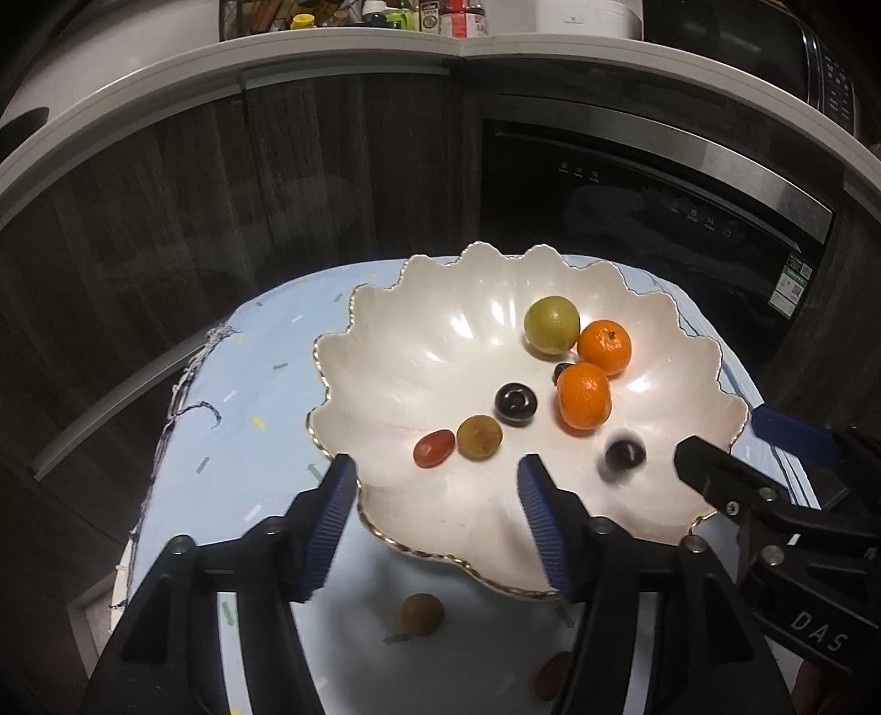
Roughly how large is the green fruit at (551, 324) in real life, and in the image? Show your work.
True size ≈ 4.8 cm
Opposite edges: (549, 295), (554, 355)
Size in the image = √((554 - 549)² + (355 - 295)²) = 60 px
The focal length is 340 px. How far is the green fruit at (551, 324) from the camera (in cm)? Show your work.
Depth = focal length × true size / size in the image = 340 × 4.8 / 60 = 27.2 cm
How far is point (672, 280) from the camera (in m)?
0.413
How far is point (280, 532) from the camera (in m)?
0.071
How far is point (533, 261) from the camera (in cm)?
29.2
